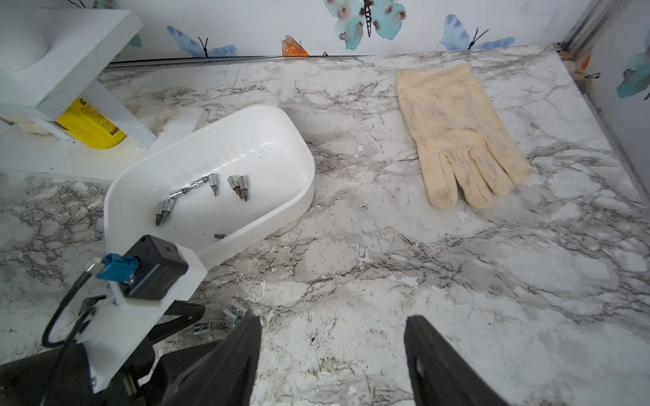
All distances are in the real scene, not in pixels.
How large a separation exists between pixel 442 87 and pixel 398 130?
0.332 ft

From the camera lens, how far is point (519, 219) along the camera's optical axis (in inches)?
11.08

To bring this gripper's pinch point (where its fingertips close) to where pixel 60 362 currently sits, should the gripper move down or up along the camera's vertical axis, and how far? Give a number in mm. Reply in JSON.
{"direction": "down", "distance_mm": 42}

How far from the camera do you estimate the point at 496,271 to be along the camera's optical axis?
10.23 inches

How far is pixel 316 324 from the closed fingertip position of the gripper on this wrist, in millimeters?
178

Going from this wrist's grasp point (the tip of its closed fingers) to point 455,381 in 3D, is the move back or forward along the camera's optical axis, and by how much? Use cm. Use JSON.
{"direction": "back", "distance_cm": 3.2}

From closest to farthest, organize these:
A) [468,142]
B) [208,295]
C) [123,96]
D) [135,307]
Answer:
[135,307] → [208,295] → [468,142] → [123,96]

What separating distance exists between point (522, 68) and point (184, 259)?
553 mm

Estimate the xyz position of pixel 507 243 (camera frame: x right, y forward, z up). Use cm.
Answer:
(21.6, 27.1, -4.7)

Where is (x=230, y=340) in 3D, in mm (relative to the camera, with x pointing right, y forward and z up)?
(-33, 78, -45)

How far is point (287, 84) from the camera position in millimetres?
431

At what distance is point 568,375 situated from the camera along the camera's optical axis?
216 millimetres

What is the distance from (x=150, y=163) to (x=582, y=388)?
526 millimetres

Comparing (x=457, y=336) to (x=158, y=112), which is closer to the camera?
(x=457, y=336)

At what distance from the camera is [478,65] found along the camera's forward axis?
1.314ft

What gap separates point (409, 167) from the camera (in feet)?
1.077

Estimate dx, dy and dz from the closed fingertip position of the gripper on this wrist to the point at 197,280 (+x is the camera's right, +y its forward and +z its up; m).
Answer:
(-0.101, 0.081, -0.007)

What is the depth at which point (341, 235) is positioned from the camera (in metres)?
0.295

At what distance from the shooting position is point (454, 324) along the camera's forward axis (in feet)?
0.795

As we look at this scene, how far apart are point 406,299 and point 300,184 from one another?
19.5 centimetres

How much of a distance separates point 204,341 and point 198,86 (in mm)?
431

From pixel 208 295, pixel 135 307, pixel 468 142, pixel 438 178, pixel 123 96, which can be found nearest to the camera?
pixel 135 307

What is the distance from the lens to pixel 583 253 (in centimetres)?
25.9

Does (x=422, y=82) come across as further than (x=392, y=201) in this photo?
Yes

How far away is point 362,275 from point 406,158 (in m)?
0.172

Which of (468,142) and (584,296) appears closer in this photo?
(584,296)

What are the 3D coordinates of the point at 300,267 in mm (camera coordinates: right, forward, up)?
(-32, 283, -77)
